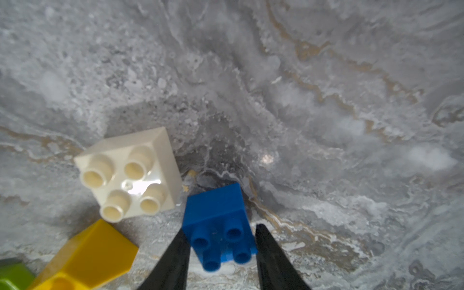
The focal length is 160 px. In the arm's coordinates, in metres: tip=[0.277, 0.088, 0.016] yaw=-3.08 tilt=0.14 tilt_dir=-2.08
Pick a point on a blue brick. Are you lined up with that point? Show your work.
Blue brick: pixel (216, 228)
Going straight down, the gripper lands at: (226, 234)
Offset right in the picture ≈ -0.005 m
Offset up in the picture ≈ 0.015 m
Picture right, in the arm's axes = (cos(yaw), sin(yaw)) = (cos(-3.08), sin(-3.08)) = (-0.998, -0.062)
Picture up, in the arm's axes = (-sin(yaw), cos(yaw)) = (0.062, -0.998)
Move = offset right · picture right + offset up · picture up = -0.005 · (-0.998, -0.062) + 0.015 · (0.062, -0.998) = (0.006, -0.015) m
New position = tip + move = (0.277, 0.088) + (0.006, -0.015) = (0.283, 0.073) m
Distance to move = √(0.006² + (-0.015)²) = 0.016 m
Lined up (within 0.02 m)? 0.016 < 0.02, so yes
